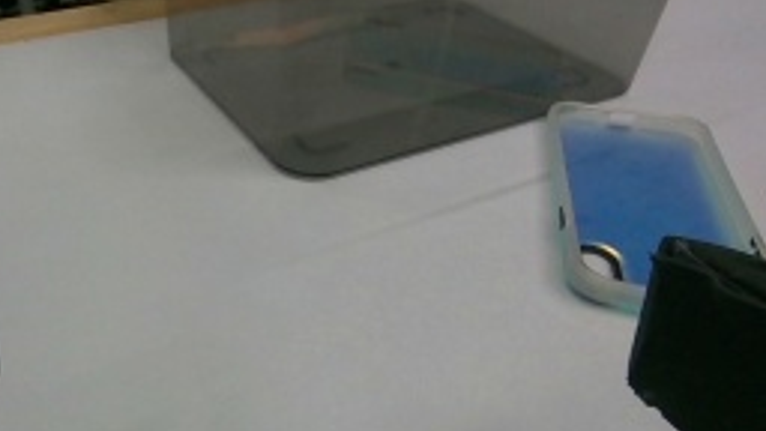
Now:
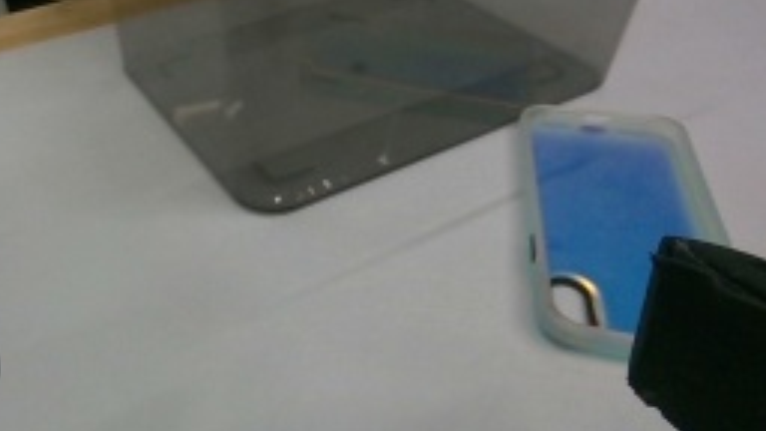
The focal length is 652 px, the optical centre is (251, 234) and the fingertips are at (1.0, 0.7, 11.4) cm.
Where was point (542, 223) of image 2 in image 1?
[571, 199]
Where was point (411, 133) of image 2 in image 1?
[443, 120]
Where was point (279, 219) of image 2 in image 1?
[318, 184]
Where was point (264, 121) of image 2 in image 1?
[305, 101]
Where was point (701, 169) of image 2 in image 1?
[725, 164]
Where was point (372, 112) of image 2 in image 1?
[407, 101]
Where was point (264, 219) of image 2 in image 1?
[303, 183]
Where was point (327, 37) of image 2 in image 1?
[366, 37]
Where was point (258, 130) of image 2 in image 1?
[299, 108]
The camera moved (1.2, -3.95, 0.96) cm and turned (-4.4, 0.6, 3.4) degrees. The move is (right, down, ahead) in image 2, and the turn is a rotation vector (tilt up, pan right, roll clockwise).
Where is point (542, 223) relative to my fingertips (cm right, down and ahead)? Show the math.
Match in image 1: (571, 199)
Lens distortion: small
Corrected for the turn = (571, 199) rotated by (4.4, -0.6, -3.4) degrees = (561, 130)
Parallax in y = 130 - 223 = -93 px
Pixels from centre = 130 - 234 = -104 px
Depth = (focal length · move down - pixels from centre · move ahead) / parallax = (652 · (-3.95) - (-104) · 0.96) / (-93) = (-2575.4 - (-99.84)) / (-93) = -2475.56 / (-93) = 26.6 cm
Right of the camera = (x - centre x) · depth / focal length = (542 - 251) · 26.6 / 652 = 11.9 cm
Down from the camera = (y - centre y) · depth / focal length = (223 - 234) · 26.6 / 652 = -0.4 cm
Offset = (right, down, depth) - fingertips = (11.9, -0.4, 26.6) - (1.0, 0.7, 11.4) = (10.9, -1.1, 15.2) cm
If I closed now, would that point be between the fingertips? no
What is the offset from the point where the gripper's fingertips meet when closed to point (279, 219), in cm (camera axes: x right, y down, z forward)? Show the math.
Match in image 1: (318, 184)
Lens distortion: small
Corrected for the turn = (318, 184) rotated by (4.4, -0.6, -3.4) degrees = (307, 130)
Parallax in y = 130 - 219 = -89 px
Pixels from centre = 130 - 234 = -104 px
Depth = (focal length · move down - pixels from centre · move ahead) / parallax = (652 · (-3.95) - (-104) · 0.96) / (-89) = (-2575.4 - (-99.84)) / (-89) = -2475.56 / (-89) = 27.8 cm
Right of the camera = (x - centre x) · depth / focal length = (279 - 251) · 27.8 / 652 = 1.2 cm
Down from the camera = (y - centre y) · depth / focal length = (219 - 234) · 27.8 / 652 = -0.6 cm
Offset = (right, down, depth) - fingertips = (1.2, -0.6, 27.8) - (1.0, 0.7, 11.4) = (0.2, -1.3, 16.4) cm
If I closed now, would that point be between the fingertips? no
